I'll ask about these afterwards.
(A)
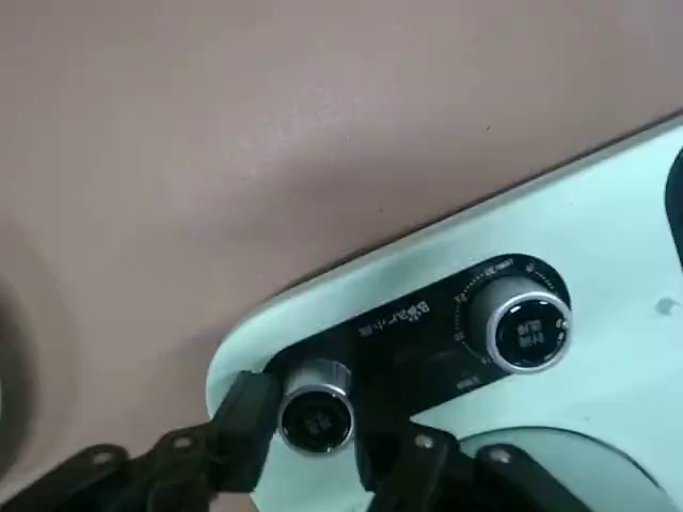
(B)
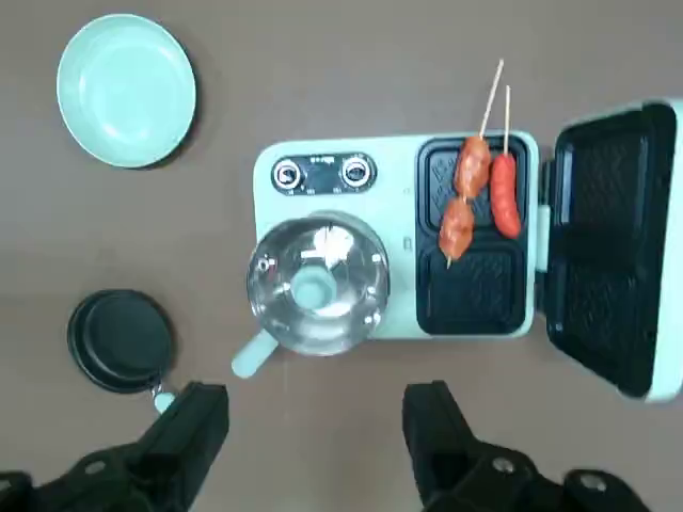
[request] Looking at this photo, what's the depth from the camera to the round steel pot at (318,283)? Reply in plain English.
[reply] The range from the camera to the round steel pot at (318,283) is 0.421m.
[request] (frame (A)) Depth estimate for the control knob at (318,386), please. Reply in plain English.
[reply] The distance from the camera to the control knob at (318,386) is 0.154m.
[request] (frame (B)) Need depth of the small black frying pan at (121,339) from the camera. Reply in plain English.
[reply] The distance from the camera to the small black frying pan at (121,339) is 0.627m.
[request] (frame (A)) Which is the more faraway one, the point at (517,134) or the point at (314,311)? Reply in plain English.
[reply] Measured from the camera, the farther of the point at (517,134) and the point at (314,311) is the point at (517,134).
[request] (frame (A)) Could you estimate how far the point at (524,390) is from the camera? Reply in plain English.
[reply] The z-distance from the camera to the point at (524,390) is 0.174m.
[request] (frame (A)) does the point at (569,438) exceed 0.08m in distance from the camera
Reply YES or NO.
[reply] YES
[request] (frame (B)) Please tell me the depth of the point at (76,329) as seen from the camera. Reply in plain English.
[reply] The range from the camera to the point at (76,329) is 0.615m.
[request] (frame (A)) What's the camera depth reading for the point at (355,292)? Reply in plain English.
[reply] The estimated depth of the point at (355,292) from the camera is 0.165m.
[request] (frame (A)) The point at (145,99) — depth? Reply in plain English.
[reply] Measured from the camera, the point at (145,99) is 0.196m away.
